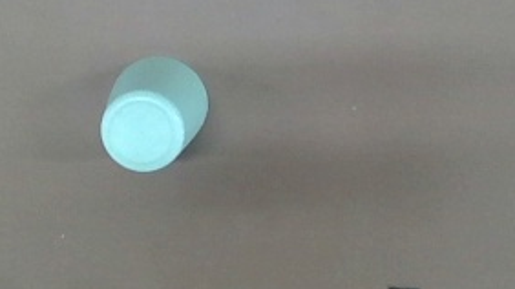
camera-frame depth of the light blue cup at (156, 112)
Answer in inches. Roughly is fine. 18 inches
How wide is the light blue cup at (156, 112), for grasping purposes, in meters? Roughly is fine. 0.06 meters
